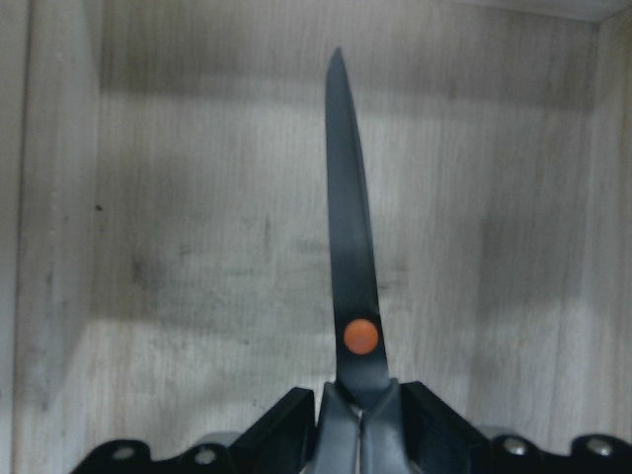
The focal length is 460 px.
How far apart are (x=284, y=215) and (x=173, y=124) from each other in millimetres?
56

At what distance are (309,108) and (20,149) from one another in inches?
4.03

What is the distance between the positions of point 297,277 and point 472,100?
107mm

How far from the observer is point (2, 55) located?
0.390 feet

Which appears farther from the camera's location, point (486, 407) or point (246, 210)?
point (486, 407)

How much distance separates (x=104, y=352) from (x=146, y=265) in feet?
0.122

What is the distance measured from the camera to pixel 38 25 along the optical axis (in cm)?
13.2

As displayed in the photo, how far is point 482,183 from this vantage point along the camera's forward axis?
20.0cm

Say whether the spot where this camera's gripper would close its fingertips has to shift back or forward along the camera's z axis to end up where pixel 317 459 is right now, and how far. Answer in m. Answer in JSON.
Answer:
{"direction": "back", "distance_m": 0.025}

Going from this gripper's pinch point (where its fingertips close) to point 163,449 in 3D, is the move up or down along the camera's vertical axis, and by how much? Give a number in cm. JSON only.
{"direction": "down", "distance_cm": 2.7}

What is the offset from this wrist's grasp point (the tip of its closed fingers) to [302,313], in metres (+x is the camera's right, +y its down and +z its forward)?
(-0.019, -0.027, 0.028)

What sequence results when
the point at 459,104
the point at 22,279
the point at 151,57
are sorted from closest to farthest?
the point at 22,279
the point at 151,57
the point at 459,104

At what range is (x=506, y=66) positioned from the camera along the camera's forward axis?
20.0 cm

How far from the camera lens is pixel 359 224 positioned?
0.449 feet

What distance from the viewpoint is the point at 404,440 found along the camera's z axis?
142 millimetres

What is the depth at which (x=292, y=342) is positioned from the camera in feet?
0.619

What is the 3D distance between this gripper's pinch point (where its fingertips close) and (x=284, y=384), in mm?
39

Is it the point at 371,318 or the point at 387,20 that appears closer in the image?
the point at 371,318

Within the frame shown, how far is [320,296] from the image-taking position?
0.190 metres

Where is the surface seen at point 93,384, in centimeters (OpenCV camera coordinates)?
(-8.8, 5.7, 17.7)

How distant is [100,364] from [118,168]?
0.250ft

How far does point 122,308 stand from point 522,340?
0.172 metres

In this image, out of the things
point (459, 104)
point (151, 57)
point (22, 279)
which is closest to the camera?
point (22, 279)

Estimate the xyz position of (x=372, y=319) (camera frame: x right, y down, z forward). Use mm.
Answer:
(16, 25, 138)

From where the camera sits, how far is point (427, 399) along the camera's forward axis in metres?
0.137

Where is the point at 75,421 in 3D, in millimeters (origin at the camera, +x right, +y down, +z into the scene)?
(-89, 67, 165)

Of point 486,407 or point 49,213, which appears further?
point 486,407
